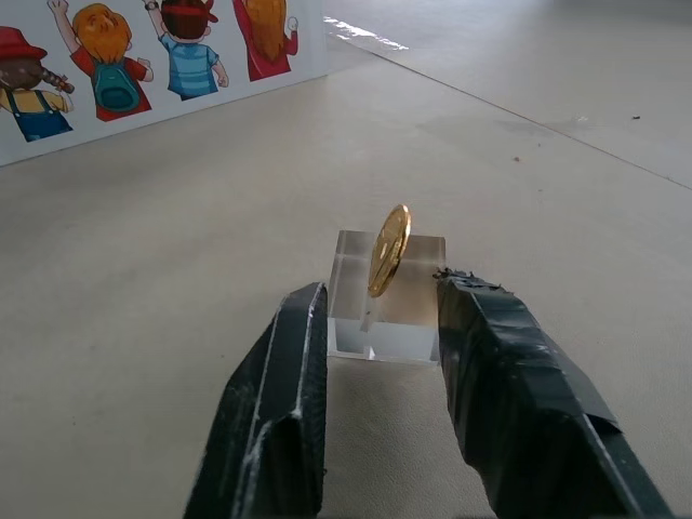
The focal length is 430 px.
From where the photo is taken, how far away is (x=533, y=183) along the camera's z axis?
16.1cm

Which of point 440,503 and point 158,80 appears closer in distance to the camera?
point 440,503

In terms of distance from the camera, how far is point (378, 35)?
0.268 meters

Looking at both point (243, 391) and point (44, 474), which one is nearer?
point (243, 391)

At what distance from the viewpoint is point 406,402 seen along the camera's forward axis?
0.104 meters

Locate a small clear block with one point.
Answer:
(373, 323)

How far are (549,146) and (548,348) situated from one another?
0.455 feet

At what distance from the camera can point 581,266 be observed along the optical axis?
0.432ft

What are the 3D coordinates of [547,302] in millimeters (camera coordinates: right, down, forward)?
(60, 12, 124)

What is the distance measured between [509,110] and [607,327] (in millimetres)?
119

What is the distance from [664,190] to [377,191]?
103 mm

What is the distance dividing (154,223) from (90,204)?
0.032 metres

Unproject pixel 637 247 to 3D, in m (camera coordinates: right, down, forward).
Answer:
(0.095, -0.004, 0.135)

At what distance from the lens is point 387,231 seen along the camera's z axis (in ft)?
0.357

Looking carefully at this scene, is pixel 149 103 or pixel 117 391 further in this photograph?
pixel 149 103

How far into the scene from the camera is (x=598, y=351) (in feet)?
0.369

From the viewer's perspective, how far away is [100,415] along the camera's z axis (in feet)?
0.350

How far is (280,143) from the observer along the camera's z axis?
0.188 metres
